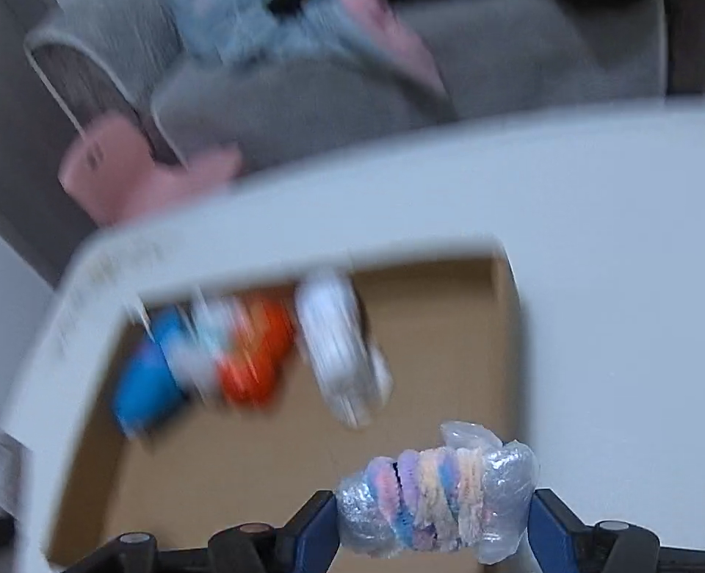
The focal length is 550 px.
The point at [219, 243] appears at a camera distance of 46.8 centimetres.
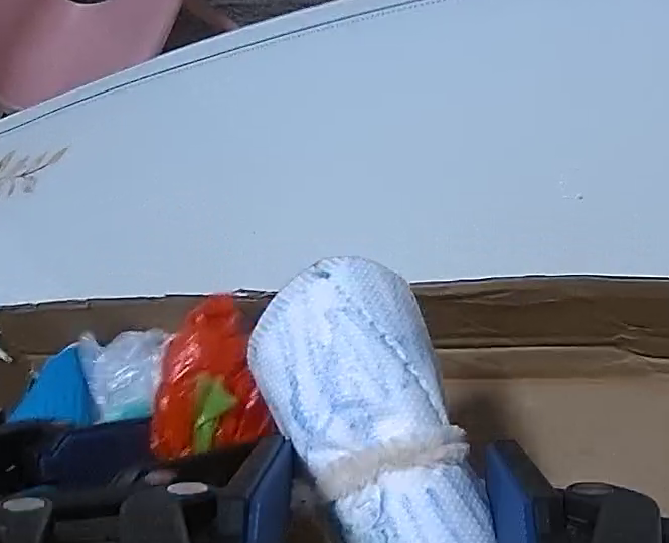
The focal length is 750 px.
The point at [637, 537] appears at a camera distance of 7.7 centimetres.
